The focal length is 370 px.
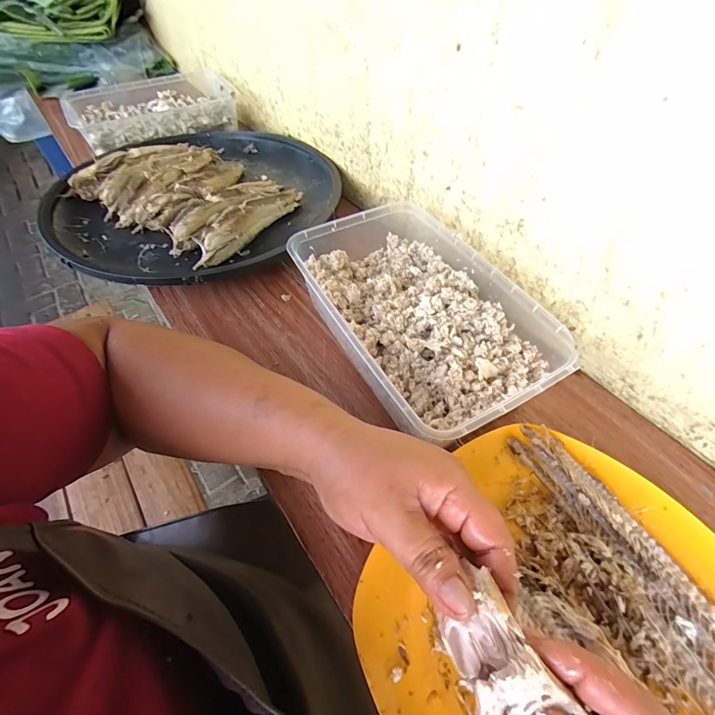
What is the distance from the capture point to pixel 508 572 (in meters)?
0.18

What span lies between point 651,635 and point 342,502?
8.64 inches

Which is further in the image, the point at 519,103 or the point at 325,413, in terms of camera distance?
the point at 519,103

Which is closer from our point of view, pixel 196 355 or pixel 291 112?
pixel 196 355

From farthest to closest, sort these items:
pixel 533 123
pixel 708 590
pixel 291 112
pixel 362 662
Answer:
pixel 291 112 > pixel 533 123 > pixel 708 590 > pixel 362 662

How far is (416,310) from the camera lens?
340mm

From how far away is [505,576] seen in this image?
0.602ft

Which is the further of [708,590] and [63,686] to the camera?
[708,590]

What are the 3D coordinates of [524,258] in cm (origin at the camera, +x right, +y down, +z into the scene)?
(16.6, -9.9, 37.0)

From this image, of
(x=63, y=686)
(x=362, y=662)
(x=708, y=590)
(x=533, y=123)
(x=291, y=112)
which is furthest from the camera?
(x=291, y=112)

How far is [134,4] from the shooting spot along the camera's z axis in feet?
2.63

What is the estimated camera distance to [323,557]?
27.5 cm

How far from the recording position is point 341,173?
549 mm

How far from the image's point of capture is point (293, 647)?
13.40 inches

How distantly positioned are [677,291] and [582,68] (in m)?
0.17

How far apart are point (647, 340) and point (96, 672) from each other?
42.1 cm

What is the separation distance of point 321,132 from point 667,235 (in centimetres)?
45.7

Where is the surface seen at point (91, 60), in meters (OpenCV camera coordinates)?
(-0.588, -0.656, 0.824)

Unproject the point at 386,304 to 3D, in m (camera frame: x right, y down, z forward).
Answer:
(0.027, -0.049, 0.346)

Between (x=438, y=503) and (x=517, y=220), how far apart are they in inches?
11.12

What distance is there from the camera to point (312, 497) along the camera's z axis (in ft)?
0.98

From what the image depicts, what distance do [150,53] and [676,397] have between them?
1.19 m

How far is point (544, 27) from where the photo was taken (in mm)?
265
